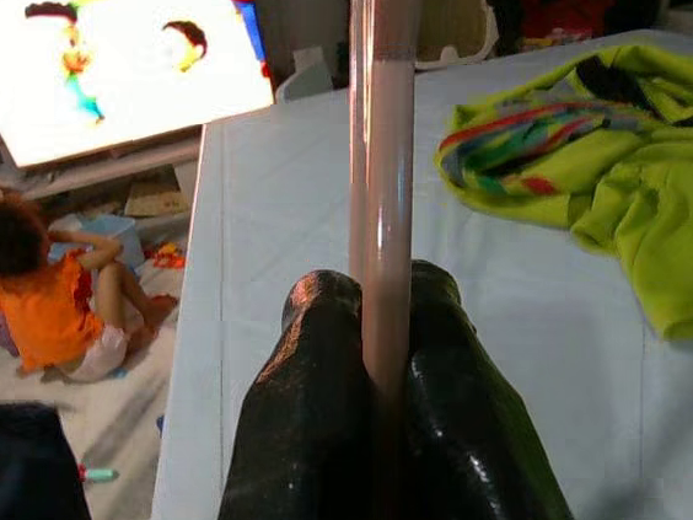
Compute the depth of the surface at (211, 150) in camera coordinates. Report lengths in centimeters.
The depth is 60.7 cm.
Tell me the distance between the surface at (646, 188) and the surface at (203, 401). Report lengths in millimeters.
280 mm
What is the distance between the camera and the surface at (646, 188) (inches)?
11.9 in, roughly.
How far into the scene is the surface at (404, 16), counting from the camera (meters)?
The depth is 0.067 m.
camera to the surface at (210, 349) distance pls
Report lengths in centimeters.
I'd estimate 27.4 cm.
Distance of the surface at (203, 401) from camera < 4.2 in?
no
